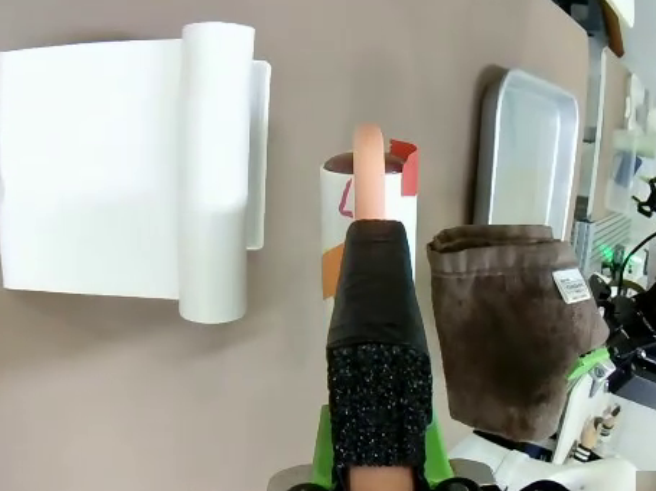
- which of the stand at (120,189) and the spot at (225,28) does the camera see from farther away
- the stand at (120,189)
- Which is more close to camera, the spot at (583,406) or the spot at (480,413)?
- the spot at (480,413)
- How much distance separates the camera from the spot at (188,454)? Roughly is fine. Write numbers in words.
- thirty centimetres
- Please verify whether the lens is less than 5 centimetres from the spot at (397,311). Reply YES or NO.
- NO
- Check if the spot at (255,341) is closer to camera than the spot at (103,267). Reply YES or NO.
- NO
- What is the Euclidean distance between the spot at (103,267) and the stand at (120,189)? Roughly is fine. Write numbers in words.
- three centimetres
